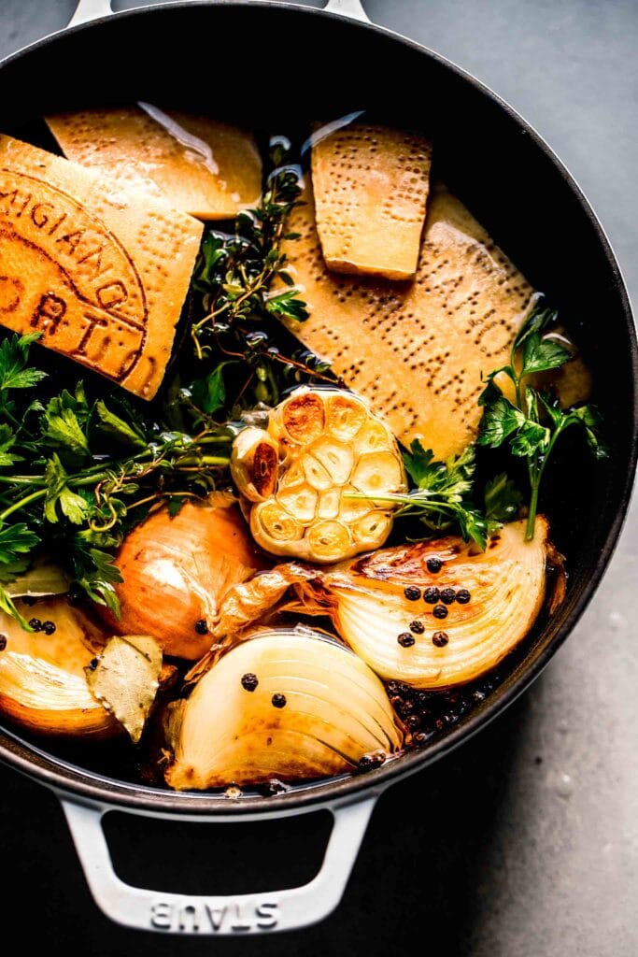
### Can I get the width of the cheese rind with dotted lettering at (416, 324)?
6.8 cm

### i wonder if the fresh parsley sprig at (533, 405) is wider than 2 cm
(Y/N)
Y

### How far is the halved onion at (406, 604) from where the picture was taken?
41.3 cm

### If you measured the halved onion at (406, 604) with a tape, what would you get along its longest side?
10.3 cm

